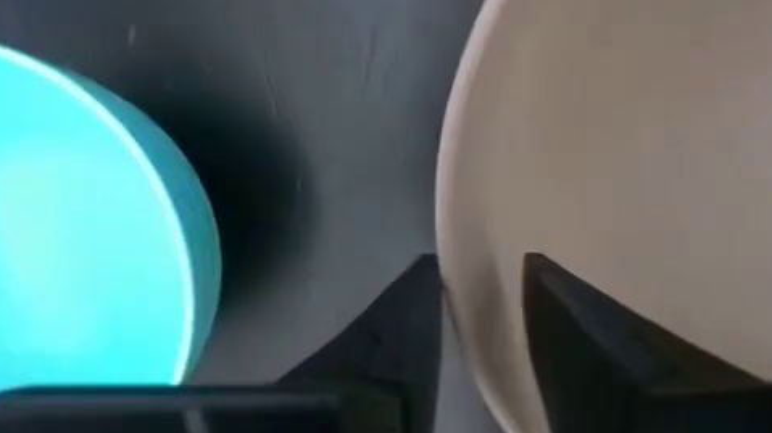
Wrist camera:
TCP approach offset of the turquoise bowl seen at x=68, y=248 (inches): 3.9
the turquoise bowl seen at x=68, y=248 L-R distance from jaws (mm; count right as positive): -164
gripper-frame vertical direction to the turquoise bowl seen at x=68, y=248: down
